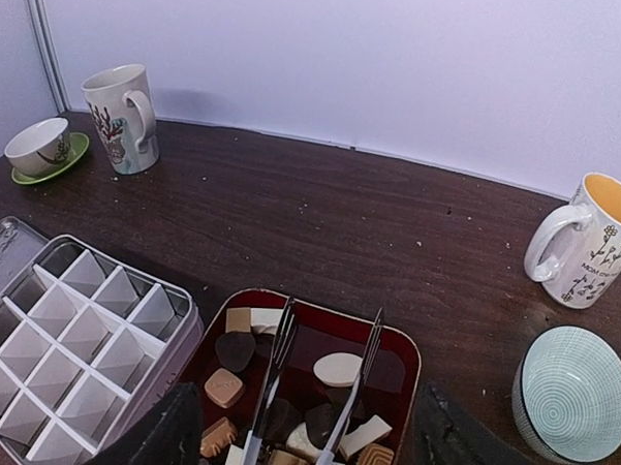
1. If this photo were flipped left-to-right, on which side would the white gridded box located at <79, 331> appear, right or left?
right
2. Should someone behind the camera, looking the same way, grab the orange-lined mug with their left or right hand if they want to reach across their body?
left
